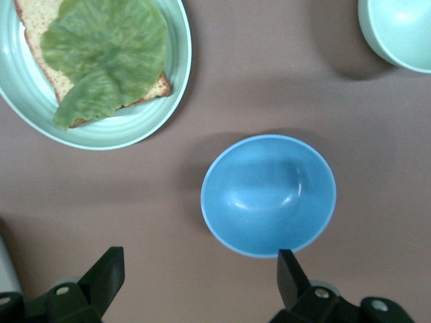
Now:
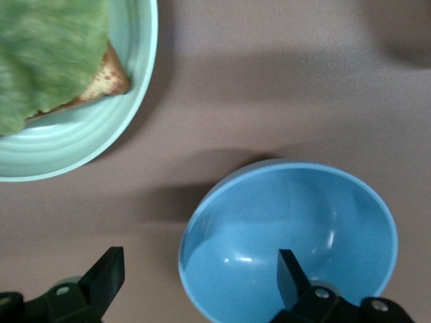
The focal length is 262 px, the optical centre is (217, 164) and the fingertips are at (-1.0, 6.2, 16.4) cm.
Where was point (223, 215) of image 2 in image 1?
[228, 174]
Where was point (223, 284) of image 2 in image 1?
[228, 219]
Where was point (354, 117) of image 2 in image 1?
[314, 112]
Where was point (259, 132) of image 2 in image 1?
[251, 121]
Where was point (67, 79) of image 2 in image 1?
[137, 87]
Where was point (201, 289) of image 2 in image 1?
[214, 221]
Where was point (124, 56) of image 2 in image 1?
[168, 74]
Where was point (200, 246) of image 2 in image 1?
[213, 194]
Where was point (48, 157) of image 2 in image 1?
[116, 136]
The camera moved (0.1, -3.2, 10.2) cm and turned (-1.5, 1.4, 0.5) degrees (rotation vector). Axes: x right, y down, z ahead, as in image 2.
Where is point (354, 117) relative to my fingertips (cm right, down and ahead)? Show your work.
Same point in image 1: (314, 112)
Lens distortion: small
Without the rotation = (314, 112) rotated by (1.5, -1.4, -0.5) degrees = (307, 104)
Shift in x = 307 - 354 = -47 px
Pixels from centre = 307 - 217 = 90 px
Depth = (focal length * move right - pixels from centre * move ahead) / shift = (262 * 0.1 - 90 * 10.2) / (-47) = (26.2 - 918) / (-47) = -891.8 / (-47) = 19.0 cm
Right of the camera = (x - centre x) * depth / focal length = (354 - 217) * 19.0 / 262 = 9.9 cm
Down from the camera = (y - centre y) * depth / focal length = (117 - 164) * 19.0 / 262 = -3.4 cm
From the fingertips = (right, down, depth) - fingertips = (9.9, -3.4, 19.0) - (-1.0, 6.2, 16.4) = (10.9, -9.6, 2.6) cm
Would closing now pinch that exact spot? no
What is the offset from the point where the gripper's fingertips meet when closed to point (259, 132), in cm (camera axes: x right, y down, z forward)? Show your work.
Same point in image 1: (251, 121)
Lens distortion: small
Without the rotation = (251, 121) rotated by (1.5, -1.4, -0.5) degrees = (244, 114)
Shift in y = 114 - 132 = -18 px
Pixels from centre = 114 - 164 = -50 px
Depth = (focal length * move down - pixels from centre * move ahead) / shift = (262 * (-3.2) - (-50) * 10.2) / (-18) = (-838.4 - (-510)) / (-18) = -328.4 / (-18) = 18.2 cm
Right of the camera = (x - centre x) * depth / focal length = (259 - 217) * 18.2 / 262 = 2.9 cm
Down from the camera = (y - centre y) * depth / focal length = (132 - 164) * 18.2 / 262 = -2.2 cm
From the fingertips = (right, down, depth) - fingertips = (2.9, -2.2, 18.2) - (-1.0, 6.2, 16.4) = (3.9, -8.4, 1.8) cm
Would closing now pinch that exact spot? no
